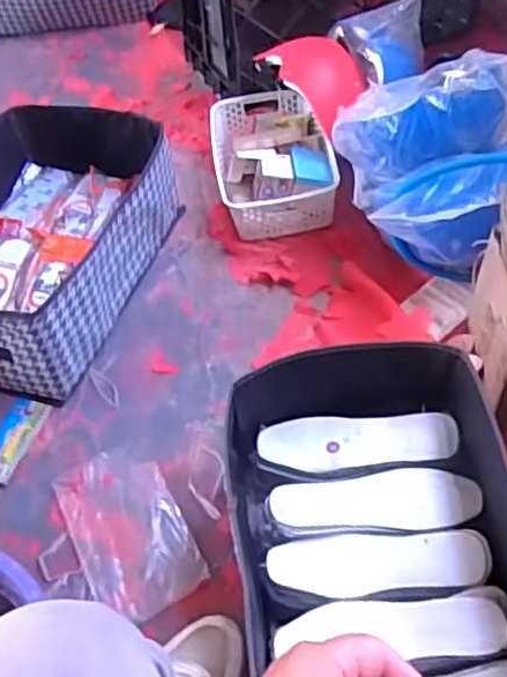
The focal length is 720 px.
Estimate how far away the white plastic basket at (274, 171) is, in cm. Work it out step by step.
Edges: (256, 93), (293, 235)
Real size ≈ 25.8 cm
Size in the image = sqrt((293 - 256)^2 + (235 - 93)^2) = 147 px
Depth = focal length * real size / size in the image = 720 * 25.8 / 147 = 126.4 cm
